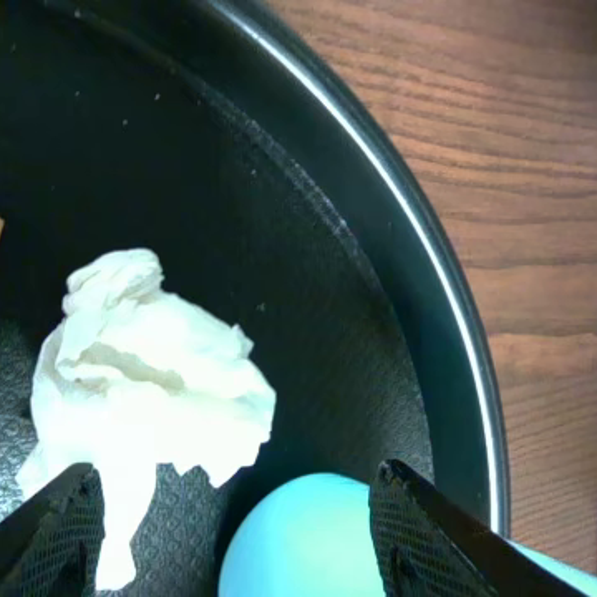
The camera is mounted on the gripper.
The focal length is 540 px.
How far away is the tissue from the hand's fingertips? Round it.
3 cm.

